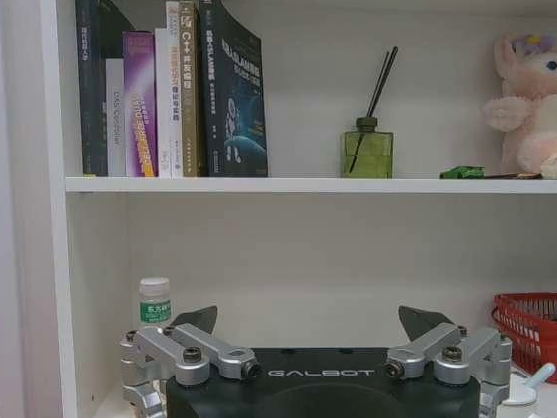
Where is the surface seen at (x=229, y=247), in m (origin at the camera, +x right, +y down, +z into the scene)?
(-0.094, 0.075, 0.751)

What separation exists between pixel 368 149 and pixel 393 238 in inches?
7.32

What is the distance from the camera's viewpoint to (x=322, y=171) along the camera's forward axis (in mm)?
750

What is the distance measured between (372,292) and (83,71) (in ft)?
2.038

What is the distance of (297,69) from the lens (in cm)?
73.6

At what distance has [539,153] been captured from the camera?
1.962 ft

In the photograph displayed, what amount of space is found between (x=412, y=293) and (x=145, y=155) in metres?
0.566

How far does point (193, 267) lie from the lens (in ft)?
2.458

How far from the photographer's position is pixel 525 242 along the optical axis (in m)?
0.784

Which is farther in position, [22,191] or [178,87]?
[22,191]

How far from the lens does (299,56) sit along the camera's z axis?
2.410 feet

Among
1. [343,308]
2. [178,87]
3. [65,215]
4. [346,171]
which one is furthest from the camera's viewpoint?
[343,308]

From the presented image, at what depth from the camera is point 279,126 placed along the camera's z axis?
0.740 m

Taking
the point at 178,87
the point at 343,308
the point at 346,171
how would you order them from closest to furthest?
1. the point at 178,87
2. the point at 346,171
3. the point at 343,308

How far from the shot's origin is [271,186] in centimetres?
44.4

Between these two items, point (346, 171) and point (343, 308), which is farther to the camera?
point (343, 308)

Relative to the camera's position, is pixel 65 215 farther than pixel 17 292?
No

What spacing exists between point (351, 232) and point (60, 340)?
1.685ft

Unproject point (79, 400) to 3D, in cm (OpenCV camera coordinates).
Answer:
(-26.9, 25.9, 51.8)

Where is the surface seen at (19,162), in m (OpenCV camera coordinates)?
(-0.477, -0.085, 0.728)

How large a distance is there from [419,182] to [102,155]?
444mm

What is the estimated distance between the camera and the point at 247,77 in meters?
0.663

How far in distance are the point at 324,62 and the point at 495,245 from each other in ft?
1.648
